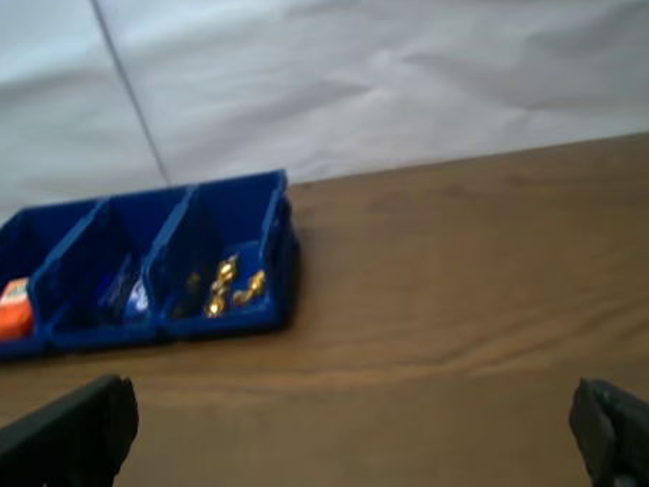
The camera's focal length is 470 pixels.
Would you say the blue tray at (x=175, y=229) is less than 0.86 m from the gripper's fingertips?
=> Yes.
